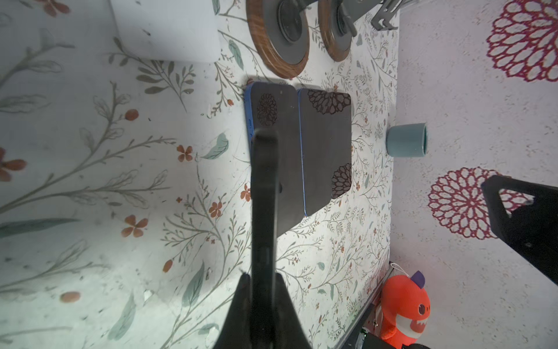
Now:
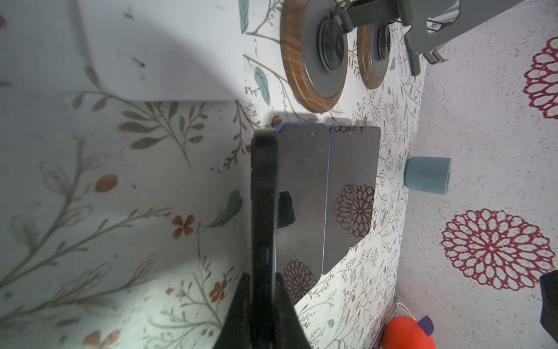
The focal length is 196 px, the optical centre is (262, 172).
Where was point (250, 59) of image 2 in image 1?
[224, 34]
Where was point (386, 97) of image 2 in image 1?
[356, 70]
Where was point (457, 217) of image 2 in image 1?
[440, 179]
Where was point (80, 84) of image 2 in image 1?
[111, 48]
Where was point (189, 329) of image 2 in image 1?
[196, 233]
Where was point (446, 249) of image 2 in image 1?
[433, 210]
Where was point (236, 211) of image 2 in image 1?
[224, 149]
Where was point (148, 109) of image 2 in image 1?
[154, 67]
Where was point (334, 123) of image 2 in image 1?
[303, 87]
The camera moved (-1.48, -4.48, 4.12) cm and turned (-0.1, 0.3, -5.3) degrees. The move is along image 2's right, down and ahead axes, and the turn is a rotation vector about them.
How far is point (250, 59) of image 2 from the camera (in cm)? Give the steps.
Match in image 1: (224, 34)
Lens distortion: small, but non-square pixels can throw off triangulation
Estimated depth ≈ 12.0 cm
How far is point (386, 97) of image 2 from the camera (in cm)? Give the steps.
Match in image 1: (356, 70)
Lens distortion: small, but non-square pixels can throw off triangulation
Estimated depth ≈ 31.0 cm
